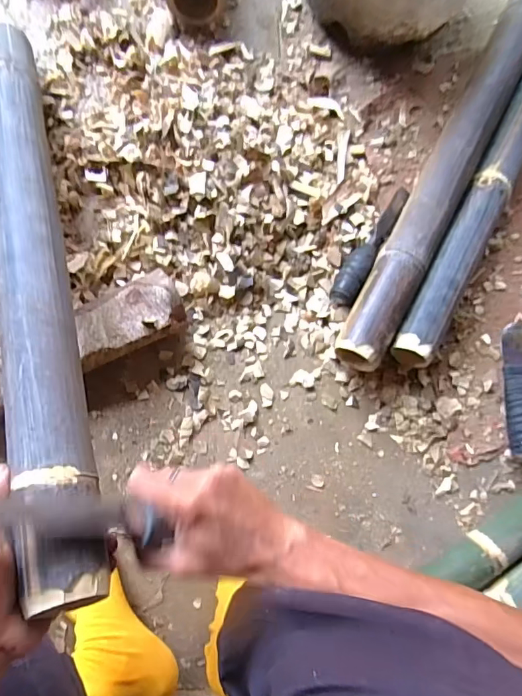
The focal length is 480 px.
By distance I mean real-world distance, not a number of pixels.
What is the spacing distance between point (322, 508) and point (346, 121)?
525mm

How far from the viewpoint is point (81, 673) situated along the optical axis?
0.41 meters

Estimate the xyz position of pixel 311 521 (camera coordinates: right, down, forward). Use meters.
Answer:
(0.064, 0.226, 0.596)

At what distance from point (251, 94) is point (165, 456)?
49.6cm

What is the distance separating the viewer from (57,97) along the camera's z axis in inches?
24.96

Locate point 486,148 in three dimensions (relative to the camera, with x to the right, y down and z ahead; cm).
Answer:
(29.6, -25.5, 69.3)

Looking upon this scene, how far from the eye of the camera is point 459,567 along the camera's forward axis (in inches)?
22.51

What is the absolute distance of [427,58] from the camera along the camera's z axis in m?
0.74

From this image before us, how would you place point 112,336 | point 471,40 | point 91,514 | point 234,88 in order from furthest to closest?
point 471,40, point 234,88, point 112,336, point 91,514

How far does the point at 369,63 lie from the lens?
0.74 m

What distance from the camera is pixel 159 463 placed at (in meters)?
0.57

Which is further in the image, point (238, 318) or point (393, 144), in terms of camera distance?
point (393, 144)

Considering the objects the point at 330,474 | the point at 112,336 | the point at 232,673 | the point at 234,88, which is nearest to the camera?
the point at 232,673

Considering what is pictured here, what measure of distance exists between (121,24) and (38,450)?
22.52 inches

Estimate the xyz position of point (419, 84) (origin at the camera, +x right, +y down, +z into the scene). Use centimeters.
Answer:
(21.9, -35.9, 74.0)

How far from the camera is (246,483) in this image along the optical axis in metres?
0.35

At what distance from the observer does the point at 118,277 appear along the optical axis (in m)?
0.61

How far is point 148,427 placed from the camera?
58.2 cm

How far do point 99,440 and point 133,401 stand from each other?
2.51 inches

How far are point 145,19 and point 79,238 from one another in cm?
31.0

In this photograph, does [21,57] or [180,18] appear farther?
[180,18]

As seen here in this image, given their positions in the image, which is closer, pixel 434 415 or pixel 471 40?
pixel 434 415

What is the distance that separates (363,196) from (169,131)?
10.44 inches
